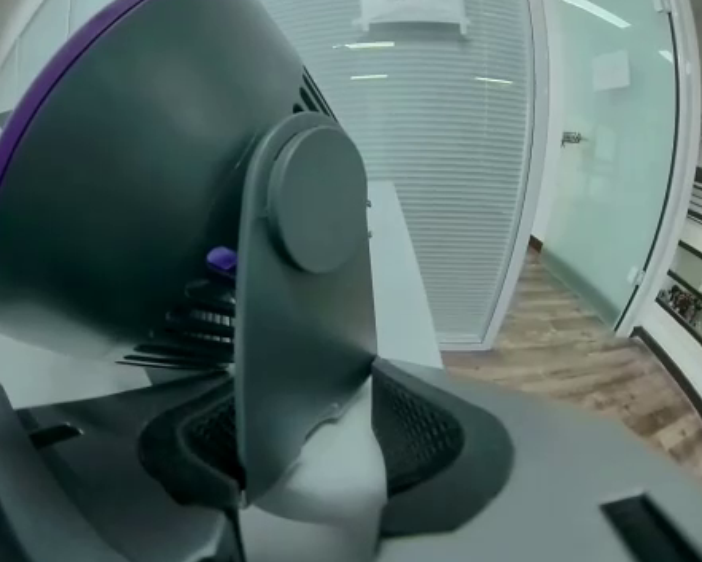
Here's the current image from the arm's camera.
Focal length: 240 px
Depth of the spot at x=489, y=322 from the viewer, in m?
1.046m
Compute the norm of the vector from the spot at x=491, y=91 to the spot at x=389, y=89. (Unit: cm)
33.3cm
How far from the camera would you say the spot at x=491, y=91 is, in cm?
57.2cm
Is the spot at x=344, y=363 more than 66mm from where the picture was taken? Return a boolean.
true
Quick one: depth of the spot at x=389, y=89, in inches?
23.7in
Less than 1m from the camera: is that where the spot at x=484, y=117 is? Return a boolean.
true
